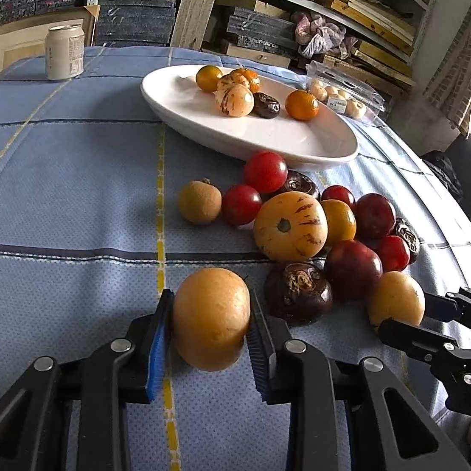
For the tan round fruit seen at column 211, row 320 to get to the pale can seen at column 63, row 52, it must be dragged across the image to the left.
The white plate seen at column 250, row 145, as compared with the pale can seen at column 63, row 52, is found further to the right in the image.
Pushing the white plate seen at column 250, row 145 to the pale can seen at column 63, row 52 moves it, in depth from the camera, farther
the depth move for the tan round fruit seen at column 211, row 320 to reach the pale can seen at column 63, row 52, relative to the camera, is farther
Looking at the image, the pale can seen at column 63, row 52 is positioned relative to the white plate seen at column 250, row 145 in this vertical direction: up.
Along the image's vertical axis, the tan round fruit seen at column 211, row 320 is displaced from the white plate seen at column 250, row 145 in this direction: down.
